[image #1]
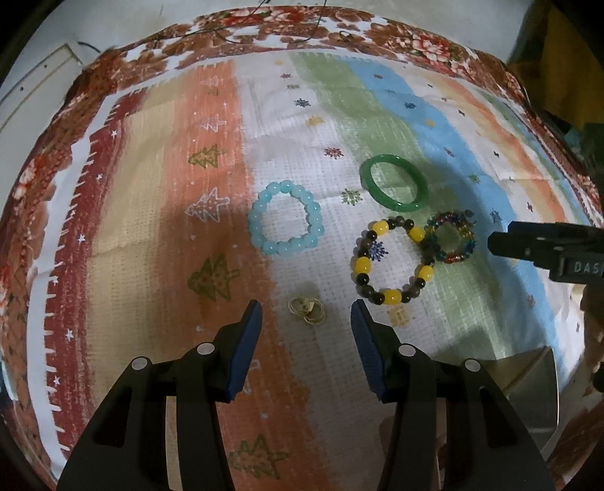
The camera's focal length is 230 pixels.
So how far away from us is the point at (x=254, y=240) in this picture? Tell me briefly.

Close to 18.2 centimeters.

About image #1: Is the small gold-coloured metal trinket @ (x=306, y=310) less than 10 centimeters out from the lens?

no

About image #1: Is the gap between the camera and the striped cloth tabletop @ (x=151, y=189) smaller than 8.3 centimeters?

no

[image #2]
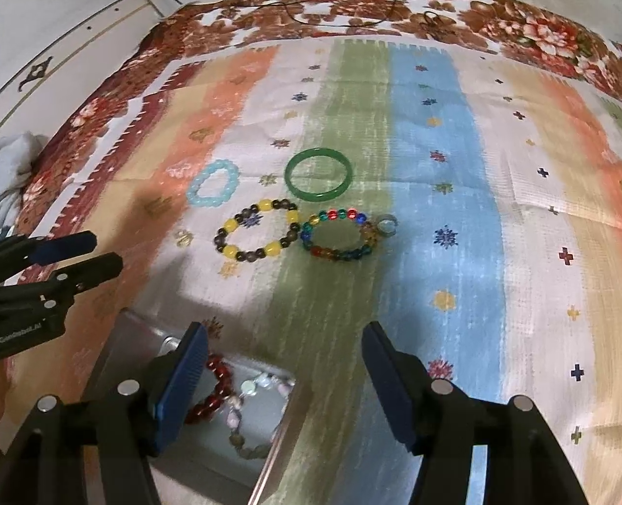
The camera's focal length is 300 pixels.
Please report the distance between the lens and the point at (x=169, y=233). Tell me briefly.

The camera is 30.5 centimeters from the point at (x=169, y=233).

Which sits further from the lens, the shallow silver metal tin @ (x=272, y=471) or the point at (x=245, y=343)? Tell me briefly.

The point at (x=245, y=343), by depth.

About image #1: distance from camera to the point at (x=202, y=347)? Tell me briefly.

Depth: 7.6 centimeters.

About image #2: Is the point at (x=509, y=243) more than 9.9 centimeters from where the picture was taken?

yes

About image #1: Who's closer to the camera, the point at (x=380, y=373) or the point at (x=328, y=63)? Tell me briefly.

The closer one is the point at (x=380, y=373).

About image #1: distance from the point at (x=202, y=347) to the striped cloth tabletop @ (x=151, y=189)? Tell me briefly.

That's roughly 19.8 centimeters.

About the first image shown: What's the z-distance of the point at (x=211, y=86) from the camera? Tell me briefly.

29.0 centimeters.

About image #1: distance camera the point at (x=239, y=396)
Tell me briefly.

Roughly 12.8 centimeters from the viewpoint.

